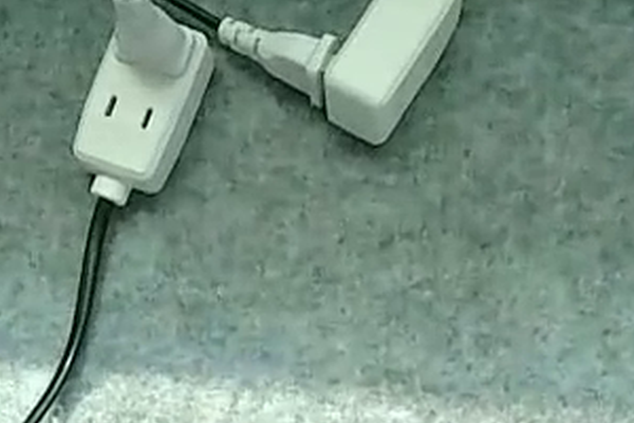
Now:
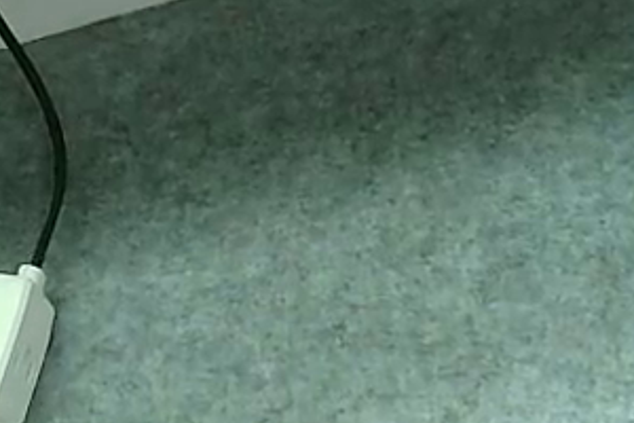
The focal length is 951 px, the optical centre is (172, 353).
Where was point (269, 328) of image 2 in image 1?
out of view
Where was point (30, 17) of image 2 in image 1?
out of view
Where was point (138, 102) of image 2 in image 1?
out of view
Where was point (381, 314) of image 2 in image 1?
out of view
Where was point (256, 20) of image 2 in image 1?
out of view
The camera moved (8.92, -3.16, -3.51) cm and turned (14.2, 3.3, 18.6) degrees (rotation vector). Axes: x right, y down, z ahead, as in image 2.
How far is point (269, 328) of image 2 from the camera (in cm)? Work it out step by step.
Same point in image 1: out of view, so can't triangulate
Estimated depth: about 34.2 cm
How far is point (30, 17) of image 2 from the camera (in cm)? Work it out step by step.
Same point in image 1: out of view, so can't triangulate
Estimated depth: about 39.8 cm
